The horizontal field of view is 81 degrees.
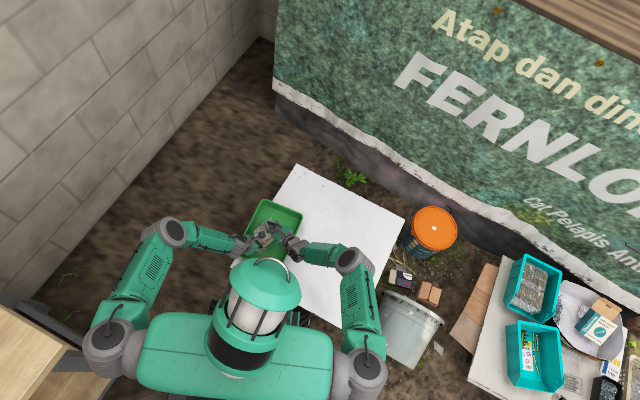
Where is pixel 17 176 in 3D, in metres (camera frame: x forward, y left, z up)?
(1.272, 1.026, 0.080)

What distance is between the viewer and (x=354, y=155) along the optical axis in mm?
2046

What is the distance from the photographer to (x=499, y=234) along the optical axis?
1915 millimetres

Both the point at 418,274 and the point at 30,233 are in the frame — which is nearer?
the point at 30,233

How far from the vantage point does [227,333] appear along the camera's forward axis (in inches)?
24.92

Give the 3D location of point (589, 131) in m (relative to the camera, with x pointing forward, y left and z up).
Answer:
(1.259, -0.904, 0.230)

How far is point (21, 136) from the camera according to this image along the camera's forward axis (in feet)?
3.979

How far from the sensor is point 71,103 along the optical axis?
1.332m

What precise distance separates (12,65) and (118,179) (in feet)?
2.573

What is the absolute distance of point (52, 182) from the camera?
56.22 inches

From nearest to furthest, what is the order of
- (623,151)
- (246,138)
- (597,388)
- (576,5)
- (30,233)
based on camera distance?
(576,5) < (623,151) < (30,233) < (597,388) < (246,138)

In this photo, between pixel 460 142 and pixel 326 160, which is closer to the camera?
pixel 460 142

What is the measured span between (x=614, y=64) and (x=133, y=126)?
1.812 metres

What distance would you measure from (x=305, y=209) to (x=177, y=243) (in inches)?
29.63

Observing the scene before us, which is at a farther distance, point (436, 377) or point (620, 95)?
point (436, 377)

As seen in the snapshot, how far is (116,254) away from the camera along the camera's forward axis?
176.2 centimetres

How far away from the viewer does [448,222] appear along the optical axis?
1.819m

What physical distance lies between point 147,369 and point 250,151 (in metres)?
1.466

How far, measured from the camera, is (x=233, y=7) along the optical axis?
2.002 metres

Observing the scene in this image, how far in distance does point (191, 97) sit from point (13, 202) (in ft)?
3.296

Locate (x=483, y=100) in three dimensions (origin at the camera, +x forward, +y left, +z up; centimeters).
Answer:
(137.1, -59.8, 36.4)

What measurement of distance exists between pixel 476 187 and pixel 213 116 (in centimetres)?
145.5

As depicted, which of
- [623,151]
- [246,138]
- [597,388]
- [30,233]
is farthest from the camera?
[246,138]
